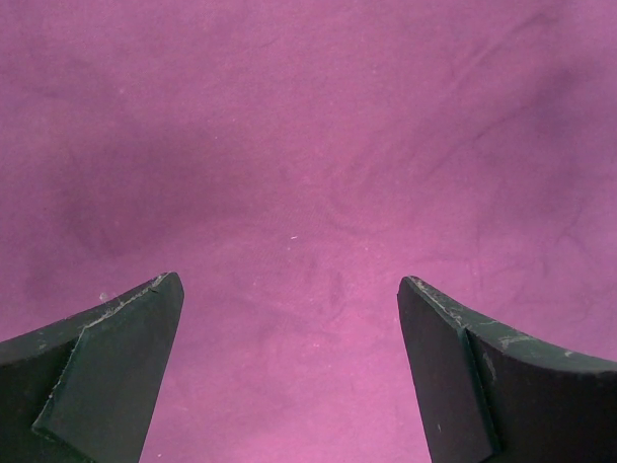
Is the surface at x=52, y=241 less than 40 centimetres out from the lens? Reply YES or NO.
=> YES
